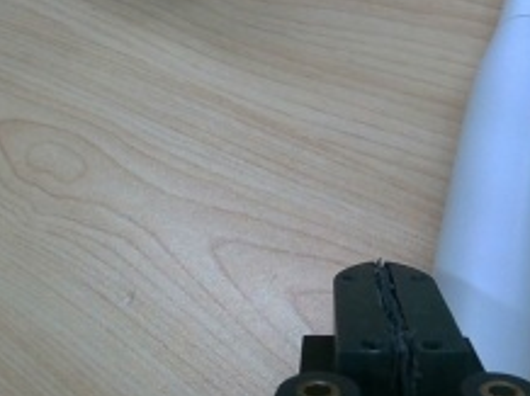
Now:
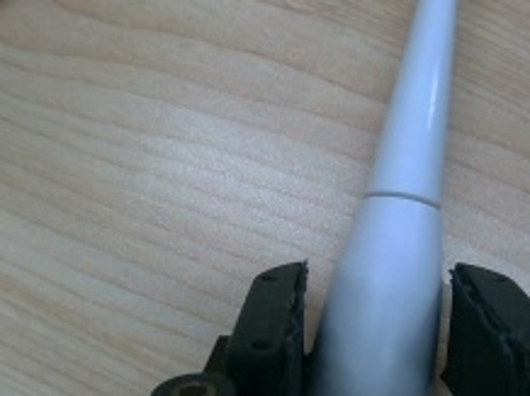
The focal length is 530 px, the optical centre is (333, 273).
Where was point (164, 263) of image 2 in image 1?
[352, 98]
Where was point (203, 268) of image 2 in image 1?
[381, 100]
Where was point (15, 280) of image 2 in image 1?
[246, 108]
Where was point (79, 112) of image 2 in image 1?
[300, 21]
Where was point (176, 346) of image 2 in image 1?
[359, 145]
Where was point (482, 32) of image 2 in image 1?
out of view
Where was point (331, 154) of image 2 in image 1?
[475, 38]
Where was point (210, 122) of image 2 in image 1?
[389, 24]
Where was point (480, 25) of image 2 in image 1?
out of view
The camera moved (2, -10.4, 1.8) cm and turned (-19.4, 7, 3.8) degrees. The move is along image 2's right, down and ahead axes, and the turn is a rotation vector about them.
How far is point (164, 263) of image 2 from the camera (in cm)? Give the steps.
In image 1: (352, 98)
Lens distortion: small
With the camera's turn undone = (352, 98) rotated by (19.4, -7, -3.8) degrees = (263, -137)
Parallax in y = -137 - 263 = -400 px
Pixels from centre = -137 - 273 = -410 px
Depth = (focal length * move down - pixels from centre * move ahead) / parallax = (530 * (-10.4) - (-410) * 1.8) / (-400) = (-5512 - (-738)) / (-400) = -4774 / (-400) = 11.9 cm
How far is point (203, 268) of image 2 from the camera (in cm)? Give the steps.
In image 1: (381, 100)
Lens distortion: small
With the camera's turn undone = (381, 100) rotated by (19.4, -7, -3.8) degrees = (298, -134)
Parallax in y = -134 - 268 = -402 px
Pixels from centre = -134 - 273 = -407 px
Depth = (focal length * move down - pixels from centre * move ahead) / parallax = (530 * (-10.4) - (-407) * 1.8) / (-402) = (-5512 - (-732.6)) / (-402) = -4779.4 / (-402) = 11.9 cm
